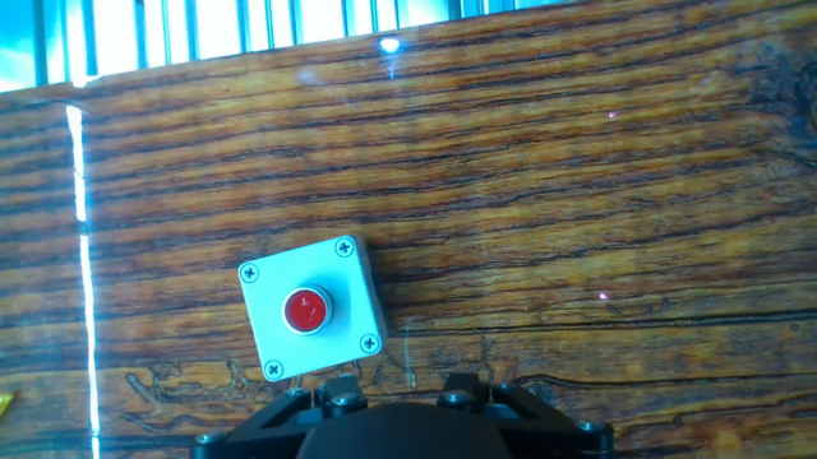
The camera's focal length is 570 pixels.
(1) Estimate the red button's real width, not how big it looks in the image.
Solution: Measured across, the red button comes to 2.4 centimetres.
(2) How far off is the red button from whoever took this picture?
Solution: Judging by eye, the red button is 32.2 centimetres from the camera.
